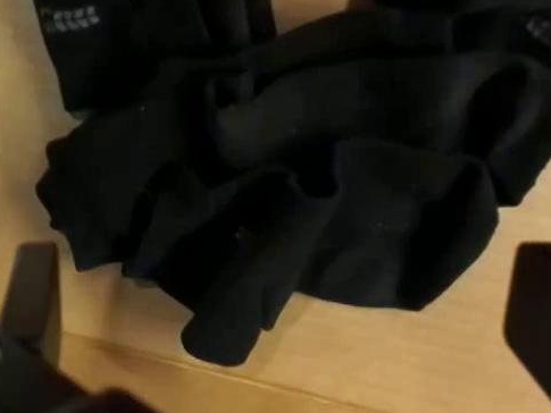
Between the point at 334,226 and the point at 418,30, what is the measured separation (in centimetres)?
7.9

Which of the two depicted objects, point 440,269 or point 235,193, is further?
point 440,269

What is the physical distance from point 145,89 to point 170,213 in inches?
1.94

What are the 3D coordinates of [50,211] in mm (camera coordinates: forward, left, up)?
(334, 93, -2)

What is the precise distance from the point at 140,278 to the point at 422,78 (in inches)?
5.51

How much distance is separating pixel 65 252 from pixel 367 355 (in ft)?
0.453

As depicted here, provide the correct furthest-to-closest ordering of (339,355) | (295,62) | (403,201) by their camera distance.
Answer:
(339,355) → (403,201) → (295,62)

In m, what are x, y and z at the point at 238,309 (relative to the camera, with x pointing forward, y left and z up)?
(0.325, 0.015, -0.040)

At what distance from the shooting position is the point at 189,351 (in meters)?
0.331

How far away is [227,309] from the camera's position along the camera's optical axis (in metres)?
0.326

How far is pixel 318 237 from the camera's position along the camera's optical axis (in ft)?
1.051

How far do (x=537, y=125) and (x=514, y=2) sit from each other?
1.80 inches

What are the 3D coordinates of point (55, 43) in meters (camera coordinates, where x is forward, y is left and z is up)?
(0.312, 0.085, 0.063)

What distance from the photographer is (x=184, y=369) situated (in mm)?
365

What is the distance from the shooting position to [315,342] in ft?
1.212

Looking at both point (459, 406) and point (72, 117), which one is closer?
point (72, 117)

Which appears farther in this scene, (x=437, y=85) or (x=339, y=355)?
(x=339, y=355)

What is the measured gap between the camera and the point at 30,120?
1.103 ft

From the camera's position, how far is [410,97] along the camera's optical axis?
31.7 cm

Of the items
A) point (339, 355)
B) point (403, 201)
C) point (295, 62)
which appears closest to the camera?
point (295, 62)

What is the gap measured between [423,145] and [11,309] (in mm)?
225

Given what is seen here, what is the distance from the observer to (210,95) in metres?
0.300

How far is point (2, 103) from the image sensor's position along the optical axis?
0.334 meters
